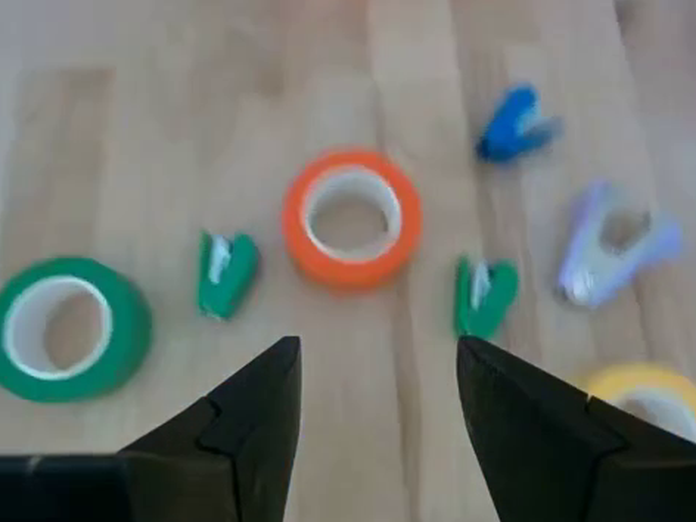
Which way should you move, and how far in each direction, so you point directly at the orange roll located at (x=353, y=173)? 1 mm to the left, 22 mm up
Tell me how much farther the gripper must advance to line up with the orange roll. Approximately 119 mm
